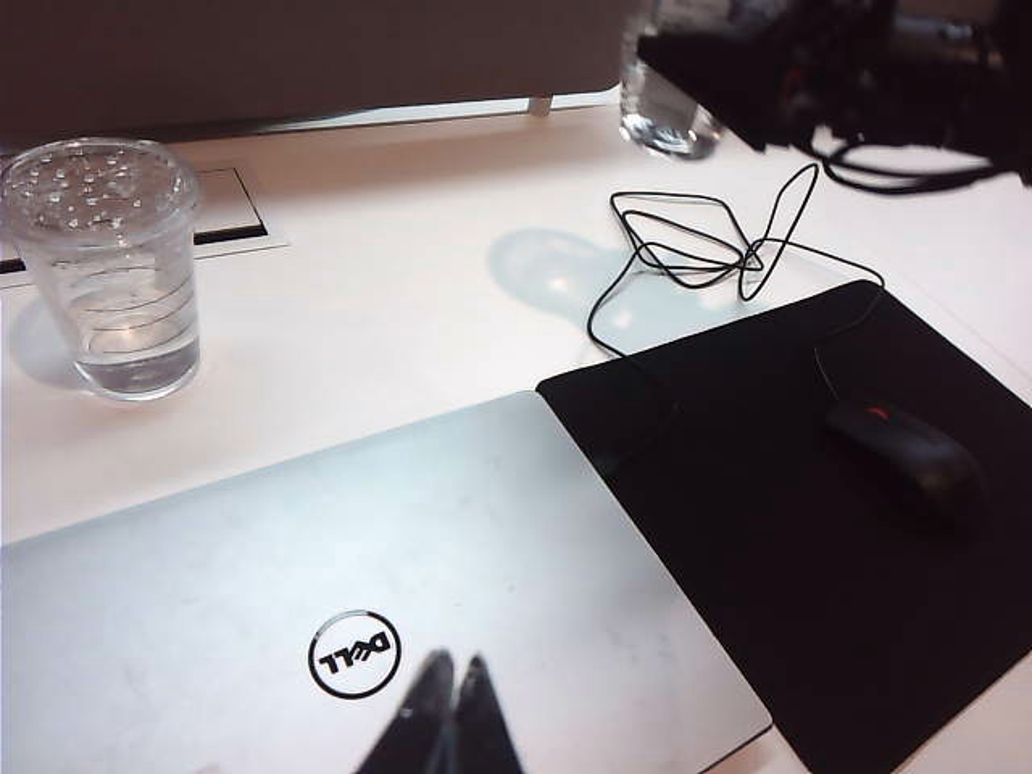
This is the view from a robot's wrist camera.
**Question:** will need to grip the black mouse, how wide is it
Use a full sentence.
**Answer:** The real width of the black mouse is roughly 0.051 metres.

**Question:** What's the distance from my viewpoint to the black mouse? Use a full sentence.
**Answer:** The distance from the camera to the black mouse is 0.465 metres.

